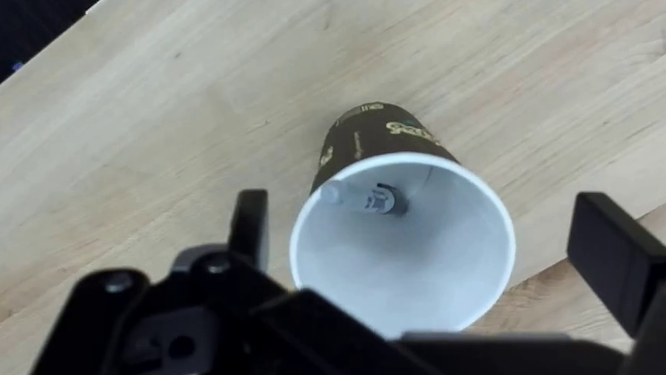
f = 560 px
(1) In terms of distance from the camera, does the spot at (56, 77) exceed the cup at (370, 128)? (Y/N)
Solution: Y.
(2) Tell me how far into the scene the spot at (633, 206) sits, measured from the camera.
Solution: 13.5 inches.
(3) Please tell me the depth of the spot at (240, 174) as seen from the camera.
Solution: 12.8 inches.
(4) Is distance camera to the spot at (415, 154) smaller than 14 inches? (Y/N)
Solution: Y.
(5) What's nearer the camera in this picture, the spot at (578, 317) or the spot at (306, 54)?
Solution: The spot at (306, 54).
(6) how far apart the spot at (306, 54) and the cup at (370, 128)
Solution: 2.7 inches.
(7) What's the distance to the spot at (586, 326) from the camera position?
Solution: 15.0 inches.
(8) For the log: distance between the spot at (586, 326) and the spot at (415, 154)?
Solution: 9.5 inches.
